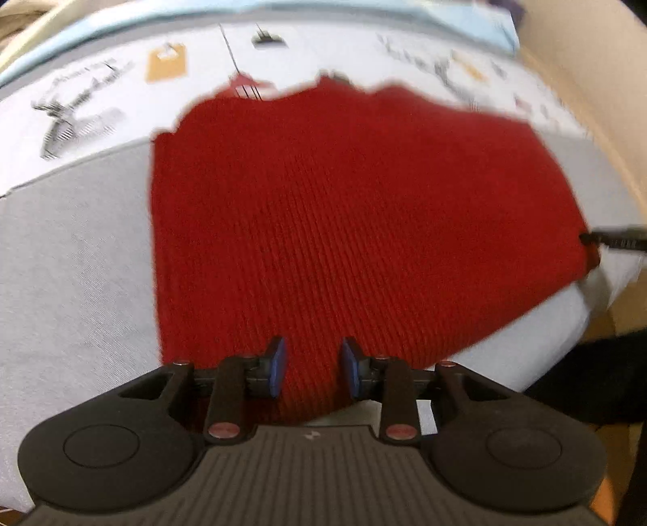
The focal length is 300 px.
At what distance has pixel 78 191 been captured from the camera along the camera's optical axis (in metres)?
0.221

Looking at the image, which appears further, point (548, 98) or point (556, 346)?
point (548, 98)

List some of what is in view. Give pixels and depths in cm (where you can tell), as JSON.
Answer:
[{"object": "red ribbed knit garment", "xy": [344, 226]}, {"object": "grey cloth-covered table", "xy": [77, 283], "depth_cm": 19.0}]

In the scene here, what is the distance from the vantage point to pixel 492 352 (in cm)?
22.3

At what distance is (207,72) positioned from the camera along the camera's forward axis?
12.68 inches

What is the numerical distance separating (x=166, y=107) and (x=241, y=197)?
0.197 m

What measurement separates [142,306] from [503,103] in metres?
0.682

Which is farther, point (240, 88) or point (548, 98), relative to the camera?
point (548, 98)

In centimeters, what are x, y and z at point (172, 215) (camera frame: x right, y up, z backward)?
(-10.6, 4.1, -20.2)

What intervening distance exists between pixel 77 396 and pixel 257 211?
0.199 metres

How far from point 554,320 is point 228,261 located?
1.098ft

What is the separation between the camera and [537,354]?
235 millimetres

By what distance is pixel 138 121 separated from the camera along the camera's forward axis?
268 millimetres

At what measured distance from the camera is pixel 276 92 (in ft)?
1.056

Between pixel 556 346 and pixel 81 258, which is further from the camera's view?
pixel 556 346

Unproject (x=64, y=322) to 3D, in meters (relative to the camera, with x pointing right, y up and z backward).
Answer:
(-0.202, -0.042, -0.176)

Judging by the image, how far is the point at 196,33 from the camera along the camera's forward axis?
1.224 ft

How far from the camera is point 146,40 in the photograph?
351 mm
